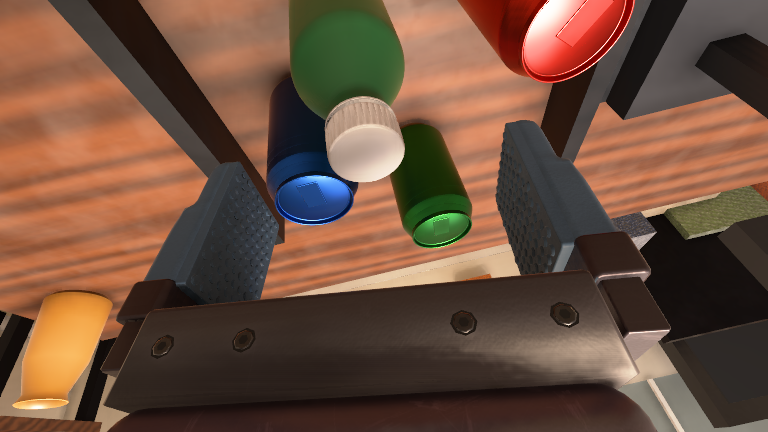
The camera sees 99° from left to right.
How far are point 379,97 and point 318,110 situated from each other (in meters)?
0.031

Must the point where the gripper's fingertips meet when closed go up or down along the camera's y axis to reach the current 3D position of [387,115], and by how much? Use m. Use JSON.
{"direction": "up", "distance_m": 0.024}

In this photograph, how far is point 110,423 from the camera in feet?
6.538

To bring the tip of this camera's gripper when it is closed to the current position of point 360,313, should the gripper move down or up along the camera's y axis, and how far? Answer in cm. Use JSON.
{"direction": "down", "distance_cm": 3.3}

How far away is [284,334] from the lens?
0.065m

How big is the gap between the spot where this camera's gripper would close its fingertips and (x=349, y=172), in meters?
0.011

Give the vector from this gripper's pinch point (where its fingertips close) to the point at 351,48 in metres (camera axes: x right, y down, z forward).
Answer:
(-0.010, -0.055, 0.006)

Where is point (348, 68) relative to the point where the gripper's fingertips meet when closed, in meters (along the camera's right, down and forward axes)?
(-0.011, -0.046, 0.004)

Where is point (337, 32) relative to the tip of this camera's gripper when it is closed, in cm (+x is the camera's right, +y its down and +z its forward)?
(-1.6, -6.2, 0.7)

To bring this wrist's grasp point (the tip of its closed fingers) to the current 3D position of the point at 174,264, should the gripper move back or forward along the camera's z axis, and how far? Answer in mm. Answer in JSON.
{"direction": "back", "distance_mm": 40}

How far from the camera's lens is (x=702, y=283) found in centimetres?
109.8

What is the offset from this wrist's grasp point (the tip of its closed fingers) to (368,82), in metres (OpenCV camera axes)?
(-0.003, -0.041, 0.005)

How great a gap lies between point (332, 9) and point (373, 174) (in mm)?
73

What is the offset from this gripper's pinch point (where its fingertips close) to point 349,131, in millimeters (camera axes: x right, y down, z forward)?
(-9, -16, -14)

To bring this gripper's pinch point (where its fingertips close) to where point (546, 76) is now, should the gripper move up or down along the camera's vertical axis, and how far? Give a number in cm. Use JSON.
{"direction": "up", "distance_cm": 6.5}

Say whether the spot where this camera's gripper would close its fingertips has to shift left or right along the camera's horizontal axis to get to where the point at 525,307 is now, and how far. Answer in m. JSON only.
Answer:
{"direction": "right", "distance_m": 0.029}

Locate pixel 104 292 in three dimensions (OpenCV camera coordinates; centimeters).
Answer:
(-42.0, 11.5, 49.7)

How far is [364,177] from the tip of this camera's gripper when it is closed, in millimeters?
8

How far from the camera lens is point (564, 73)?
0.187 metres

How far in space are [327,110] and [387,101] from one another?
0.087 feet
